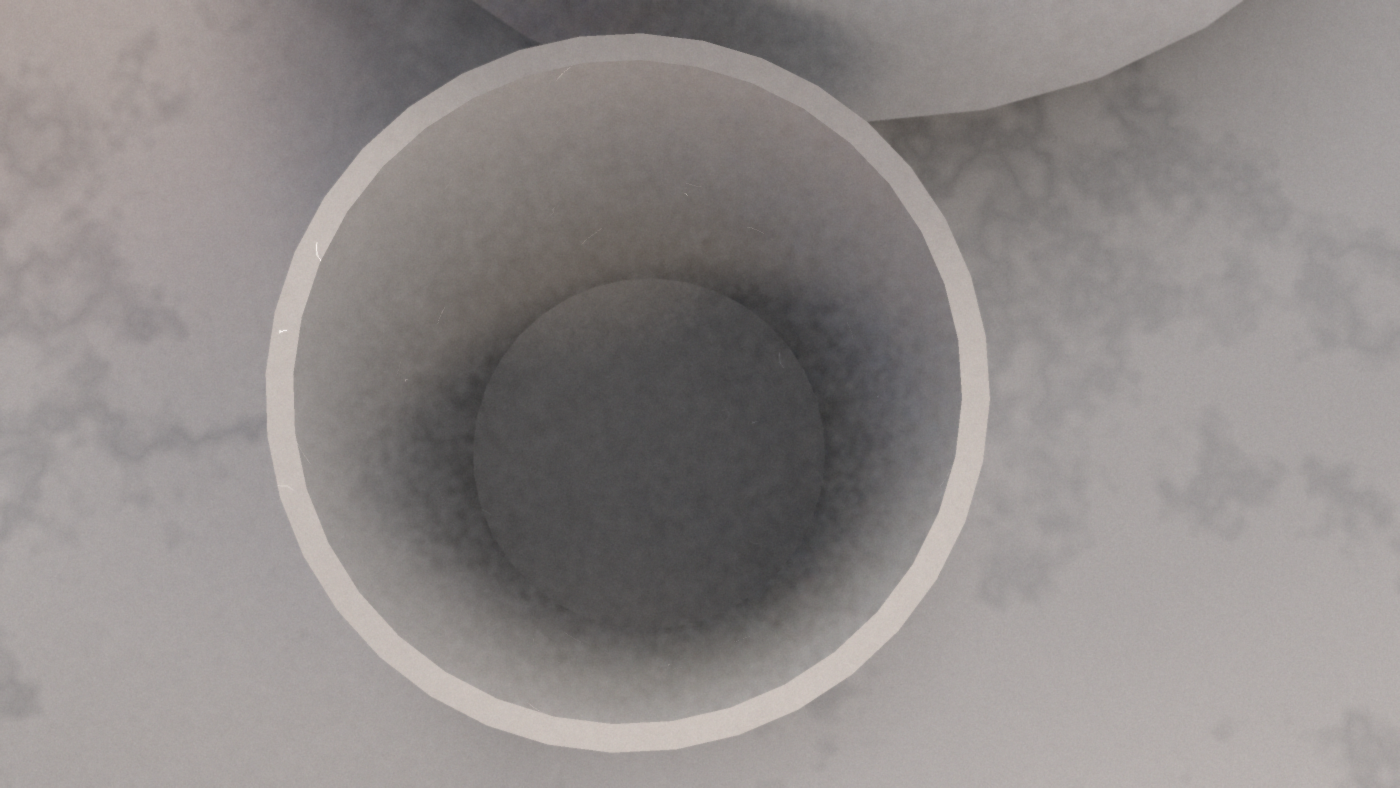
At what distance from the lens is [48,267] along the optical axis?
0.335 metres

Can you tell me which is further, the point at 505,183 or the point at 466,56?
the point at 466,56

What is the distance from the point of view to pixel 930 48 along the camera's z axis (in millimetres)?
296

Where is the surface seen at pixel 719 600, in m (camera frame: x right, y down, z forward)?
(0.003, 0.028, 0.324)

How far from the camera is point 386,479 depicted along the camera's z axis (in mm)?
284

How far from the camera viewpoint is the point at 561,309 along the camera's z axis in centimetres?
32.9

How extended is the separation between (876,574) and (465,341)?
2.92 inches

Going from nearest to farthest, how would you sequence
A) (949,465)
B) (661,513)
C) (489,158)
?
(949,465) < (489,158) < (661,513)

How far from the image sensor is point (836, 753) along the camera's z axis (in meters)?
0.325

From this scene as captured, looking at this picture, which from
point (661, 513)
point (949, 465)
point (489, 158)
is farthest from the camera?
point (661, 513)

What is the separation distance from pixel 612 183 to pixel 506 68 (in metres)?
0.038

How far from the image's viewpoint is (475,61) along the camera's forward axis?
0.338m

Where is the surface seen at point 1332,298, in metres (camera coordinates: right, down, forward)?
(0.089, -0.013, 0.332)

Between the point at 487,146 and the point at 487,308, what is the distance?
4.4 centimetres

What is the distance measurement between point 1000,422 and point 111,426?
0.410ft

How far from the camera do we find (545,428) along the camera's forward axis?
327 mm

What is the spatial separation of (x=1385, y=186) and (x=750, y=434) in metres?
0.097

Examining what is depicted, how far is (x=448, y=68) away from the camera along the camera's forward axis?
0.338m

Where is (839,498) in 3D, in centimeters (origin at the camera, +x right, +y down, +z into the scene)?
(1.8, 1.4, 31.1)

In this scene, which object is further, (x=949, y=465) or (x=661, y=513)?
(x=661, y=513)

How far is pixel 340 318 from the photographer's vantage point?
0.267 metres

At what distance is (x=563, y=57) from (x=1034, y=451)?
0.343 feet
